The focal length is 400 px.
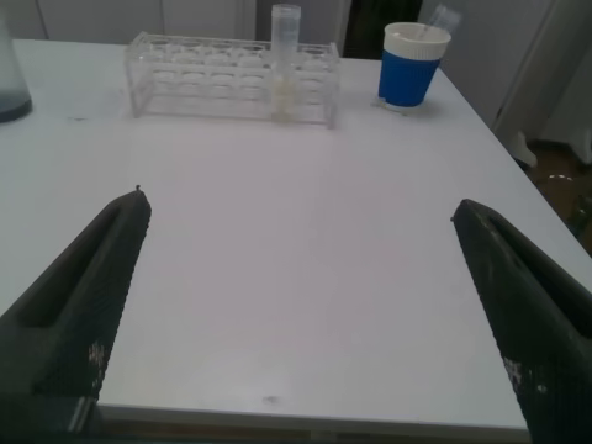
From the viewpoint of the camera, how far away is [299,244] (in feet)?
1.06

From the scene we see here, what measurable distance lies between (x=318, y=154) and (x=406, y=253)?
15.5 cm

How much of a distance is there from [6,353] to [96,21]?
150.3 centimetres

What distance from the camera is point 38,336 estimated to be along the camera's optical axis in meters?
0.07

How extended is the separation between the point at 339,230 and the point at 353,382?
0.448 ft

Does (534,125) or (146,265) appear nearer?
(146,265)

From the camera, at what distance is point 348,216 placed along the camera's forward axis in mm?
357

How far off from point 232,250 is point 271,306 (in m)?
0.06

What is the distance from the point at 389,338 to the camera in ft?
0.87

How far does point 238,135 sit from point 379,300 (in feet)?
0.83

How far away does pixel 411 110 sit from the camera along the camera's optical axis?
53.4cm

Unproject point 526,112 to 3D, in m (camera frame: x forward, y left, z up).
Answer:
(1.704, -0.943, 0.448)

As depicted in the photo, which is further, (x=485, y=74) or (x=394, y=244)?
(x=485, y=74)

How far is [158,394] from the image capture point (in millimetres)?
221

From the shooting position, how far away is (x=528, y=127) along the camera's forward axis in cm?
182.0

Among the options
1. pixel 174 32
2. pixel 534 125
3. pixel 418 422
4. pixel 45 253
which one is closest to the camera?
pixel 418 422

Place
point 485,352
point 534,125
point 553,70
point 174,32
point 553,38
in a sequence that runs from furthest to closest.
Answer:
1. point 534,125
2. point 553,70
3. point 553,38
4. point 174,32
5. point 485,352

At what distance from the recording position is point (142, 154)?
0.41 meters

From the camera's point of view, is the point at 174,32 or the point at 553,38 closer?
the point at 174,32

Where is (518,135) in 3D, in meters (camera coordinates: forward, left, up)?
(1.767, -0.946, 0.370)

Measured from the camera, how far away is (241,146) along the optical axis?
0.43 meters

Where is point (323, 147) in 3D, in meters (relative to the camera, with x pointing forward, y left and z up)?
(0.446, -0.030, 0.082)

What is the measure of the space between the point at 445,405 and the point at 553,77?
1831 mm
